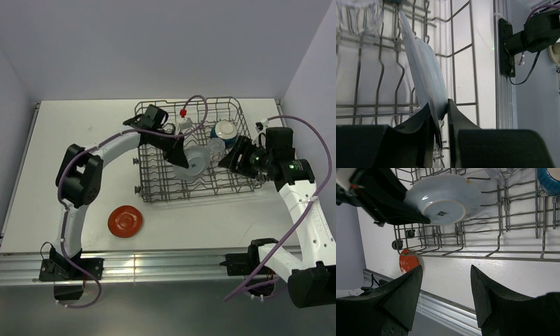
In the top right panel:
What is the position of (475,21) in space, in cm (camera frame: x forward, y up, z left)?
(39.4, 18.3, -8.2)

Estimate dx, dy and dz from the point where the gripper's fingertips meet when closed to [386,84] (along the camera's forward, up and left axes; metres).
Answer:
(0.080, 0.018, 0.097)

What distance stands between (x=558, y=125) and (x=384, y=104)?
2.488ft

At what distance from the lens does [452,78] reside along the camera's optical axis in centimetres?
31.5

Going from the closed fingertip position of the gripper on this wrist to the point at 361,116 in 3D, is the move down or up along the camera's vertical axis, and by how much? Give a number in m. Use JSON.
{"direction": "down", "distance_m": 0.028}

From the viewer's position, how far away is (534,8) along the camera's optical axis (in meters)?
0.645

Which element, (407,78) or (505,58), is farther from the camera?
(505,58)

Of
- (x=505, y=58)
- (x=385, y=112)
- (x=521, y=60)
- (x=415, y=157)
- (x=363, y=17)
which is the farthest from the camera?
(x=521, y=60)

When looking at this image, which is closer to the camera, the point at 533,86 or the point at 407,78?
the point at 407,78

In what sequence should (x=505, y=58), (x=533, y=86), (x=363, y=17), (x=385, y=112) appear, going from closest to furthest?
(x=363, y=17) < (x=385, y=112) < (x=505, y=58) < (x=533, y=86)

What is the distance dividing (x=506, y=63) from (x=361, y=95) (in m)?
0.399

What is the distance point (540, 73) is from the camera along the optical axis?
1.952ft

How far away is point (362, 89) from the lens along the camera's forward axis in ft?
0.682

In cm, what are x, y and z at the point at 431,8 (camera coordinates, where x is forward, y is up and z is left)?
(30.6, 17.3, 3.5)

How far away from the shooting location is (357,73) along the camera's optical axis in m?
0.207

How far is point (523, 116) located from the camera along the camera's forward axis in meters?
0.462

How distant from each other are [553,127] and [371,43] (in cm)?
74.4

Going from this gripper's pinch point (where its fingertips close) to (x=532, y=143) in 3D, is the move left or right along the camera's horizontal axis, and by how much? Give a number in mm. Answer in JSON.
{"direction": "right", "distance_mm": 26}

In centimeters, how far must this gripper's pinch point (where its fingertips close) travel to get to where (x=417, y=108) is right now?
11.7

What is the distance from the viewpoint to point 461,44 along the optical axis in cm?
34.7

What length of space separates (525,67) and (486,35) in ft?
0.750

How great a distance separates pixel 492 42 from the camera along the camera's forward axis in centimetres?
42.5

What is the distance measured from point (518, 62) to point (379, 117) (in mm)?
477

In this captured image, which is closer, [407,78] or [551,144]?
[407,78]

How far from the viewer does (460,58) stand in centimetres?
33.7

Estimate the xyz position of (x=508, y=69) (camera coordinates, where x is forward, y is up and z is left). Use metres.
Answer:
(0.437, 0.051, -0.197)

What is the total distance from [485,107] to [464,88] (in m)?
0.084
